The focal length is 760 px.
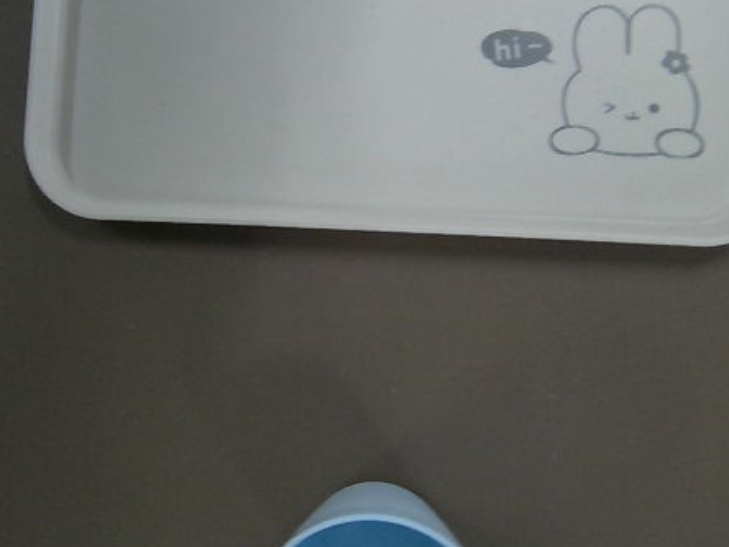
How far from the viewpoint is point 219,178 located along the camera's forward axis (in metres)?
0.32

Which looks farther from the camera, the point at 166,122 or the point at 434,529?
the point at 166,122

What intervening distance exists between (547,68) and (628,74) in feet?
0.11

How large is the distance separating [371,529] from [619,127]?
189 millimetres

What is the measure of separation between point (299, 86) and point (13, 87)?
0.13m

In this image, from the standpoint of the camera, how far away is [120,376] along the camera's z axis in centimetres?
31.7

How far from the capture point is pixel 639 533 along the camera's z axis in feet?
1.01

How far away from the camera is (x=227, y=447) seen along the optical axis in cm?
31.5

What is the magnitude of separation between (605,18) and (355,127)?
4.38 inches

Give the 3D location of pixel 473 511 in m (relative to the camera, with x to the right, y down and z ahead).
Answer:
(0.043, 0.095, 0.311)

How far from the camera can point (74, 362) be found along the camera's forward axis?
318 millimetres

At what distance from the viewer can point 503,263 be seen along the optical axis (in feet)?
1.03

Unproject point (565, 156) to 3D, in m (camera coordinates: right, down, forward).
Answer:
(0.082, -0.048, 0.313)

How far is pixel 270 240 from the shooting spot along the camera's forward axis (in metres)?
0.32

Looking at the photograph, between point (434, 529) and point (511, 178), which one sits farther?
point (511, 178)

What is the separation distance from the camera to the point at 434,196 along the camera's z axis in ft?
1.03

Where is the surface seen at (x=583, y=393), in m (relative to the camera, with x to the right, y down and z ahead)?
(0.087, 0.048, 0.311)

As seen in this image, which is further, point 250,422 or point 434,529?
point 250,422

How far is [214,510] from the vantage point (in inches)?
12.36

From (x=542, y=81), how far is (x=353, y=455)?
17.2 cm

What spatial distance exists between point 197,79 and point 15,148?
0.282 ft
